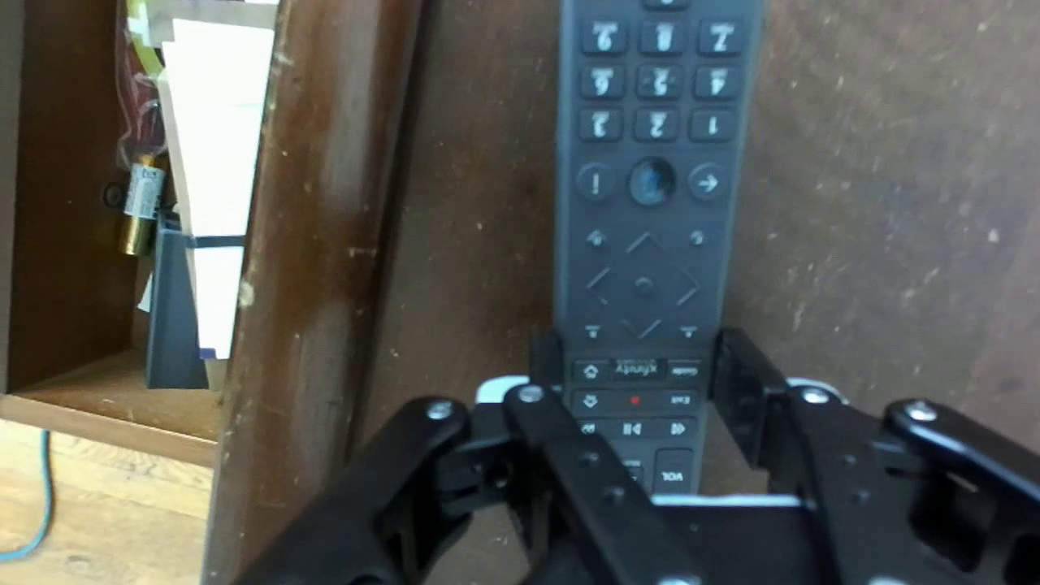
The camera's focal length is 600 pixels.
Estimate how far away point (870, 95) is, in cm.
17.3
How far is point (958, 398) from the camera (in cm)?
18.6
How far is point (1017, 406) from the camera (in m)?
0.185
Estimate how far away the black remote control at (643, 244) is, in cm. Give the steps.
Real size: about 4.5 cm
Edge pixels: (556, 242), (729, 247)
Apparent size = sqrt((729 - 556)^2 + (247 - 242)^2) = 173 px
Depth = focal length * real size / apparent size = 600 * 4.5 / 173 = 15.6 cm
